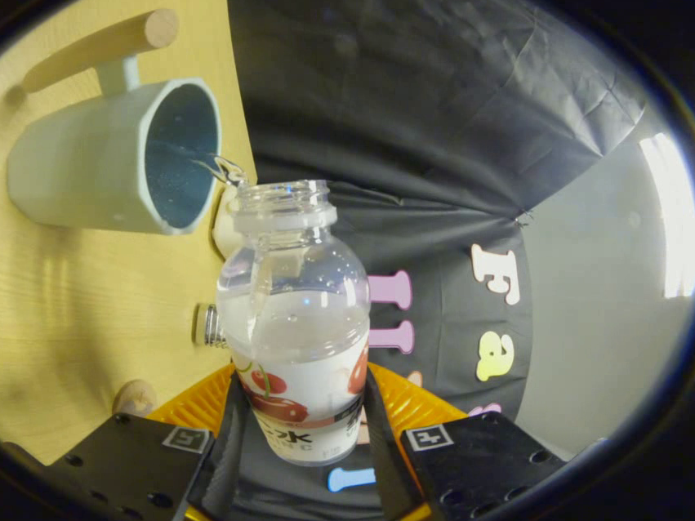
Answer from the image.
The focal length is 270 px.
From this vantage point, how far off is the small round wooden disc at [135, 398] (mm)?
208

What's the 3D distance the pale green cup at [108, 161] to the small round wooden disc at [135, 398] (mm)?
328

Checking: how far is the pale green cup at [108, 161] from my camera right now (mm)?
64

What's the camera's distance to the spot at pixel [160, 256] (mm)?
317

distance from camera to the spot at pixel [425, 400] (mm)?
99

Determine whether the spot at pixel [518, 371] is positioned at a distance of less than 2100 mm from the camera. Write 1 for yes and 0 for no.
1

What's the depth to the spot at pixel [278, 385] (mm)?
93

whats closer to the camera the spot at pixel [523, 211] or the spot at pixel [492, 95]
spot at pixel [492, 95]

